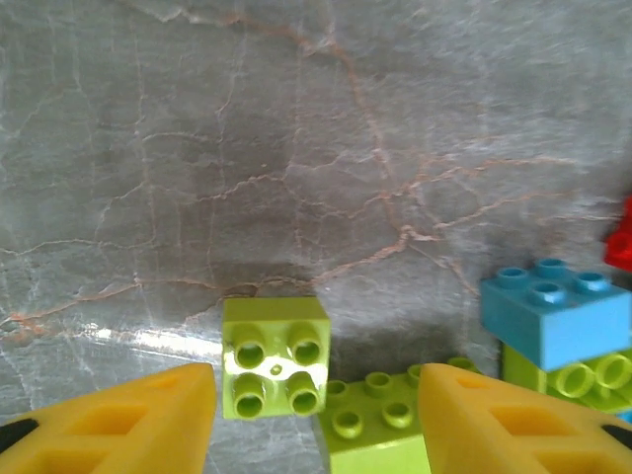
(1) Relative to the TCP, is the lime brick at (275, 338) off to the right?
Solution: no
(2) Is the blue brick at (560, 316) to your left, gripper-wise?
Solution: no
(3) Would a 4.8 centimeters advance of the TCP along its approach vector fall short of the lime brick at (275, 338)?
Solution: no
